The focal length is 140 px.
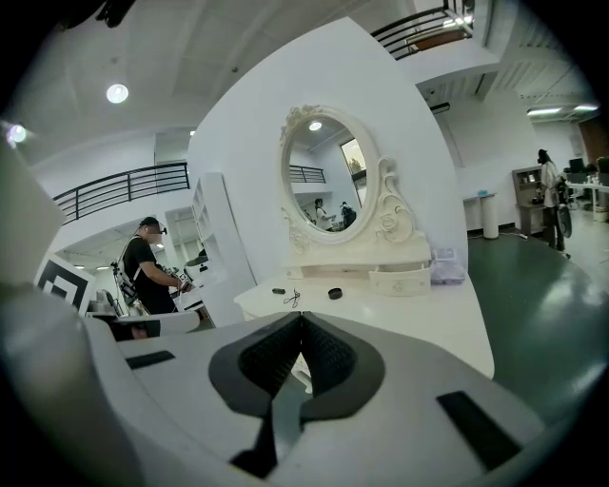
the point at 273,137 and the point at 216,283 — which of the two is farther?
the point at 216,283

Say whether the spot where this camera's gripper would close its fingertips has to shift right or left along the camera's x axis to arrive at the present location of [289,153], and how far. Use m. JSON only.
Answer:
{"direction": "left", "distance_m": 0.066}

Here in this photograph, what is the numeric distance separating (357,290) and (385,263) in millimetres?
136

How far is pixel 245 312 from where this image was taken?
609 millimetres

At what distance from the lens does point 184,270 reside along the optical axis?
2.266m

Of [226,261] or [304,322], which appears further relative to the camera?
[226,261]

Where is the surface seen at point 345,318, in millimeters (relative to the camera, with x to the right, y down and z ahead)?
(115, 204, 350)

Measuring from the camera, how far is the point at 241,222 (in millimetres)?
1340

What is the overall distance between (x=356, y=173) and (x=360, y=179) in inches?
1.18

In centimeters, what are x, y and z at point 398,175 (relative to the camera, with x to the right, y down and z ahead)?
(33.8, -23.8, 42.7)

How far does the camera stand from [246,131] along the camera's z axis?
2.914ft

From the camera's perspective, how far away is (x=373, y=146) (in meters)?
0.427

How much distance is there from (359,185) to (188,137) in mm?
5382

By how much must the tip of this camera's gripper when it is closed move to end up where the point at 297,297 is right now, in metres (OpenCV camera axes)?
(-0.016, 0.168, 0.446)

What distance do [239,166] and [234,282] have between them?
1.102 metres

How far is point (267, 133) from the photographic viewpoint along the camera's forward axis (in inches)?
29.96

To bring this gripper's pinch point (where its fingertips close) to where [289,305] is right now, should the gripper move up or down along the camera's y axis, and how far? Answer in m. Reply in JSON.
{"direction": "down", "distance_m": 0.184}

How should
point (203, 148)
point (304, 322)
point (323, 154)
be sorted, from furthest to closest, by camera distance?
point (203, 148) > point (323, 154) > point (304, 322)

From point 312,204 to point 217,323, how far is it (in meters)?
1.391

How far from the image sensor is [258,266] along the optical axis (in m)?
1.361

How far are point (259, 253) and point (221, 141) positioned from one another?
1263mm

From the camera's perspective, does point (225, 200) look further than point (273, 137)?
Yes

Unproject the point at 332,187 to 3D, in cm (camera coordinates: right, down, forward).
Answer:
(13.6, -25.1, 62.8)

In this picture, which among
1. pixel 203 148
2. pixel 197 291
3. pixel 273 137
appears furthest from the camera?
pixel 203 148

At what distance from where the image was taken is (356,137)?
0.451m

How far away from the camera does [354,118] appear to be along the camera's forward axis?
433 millimetres

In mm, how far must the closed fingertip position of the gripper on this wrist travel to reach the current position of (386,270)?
424
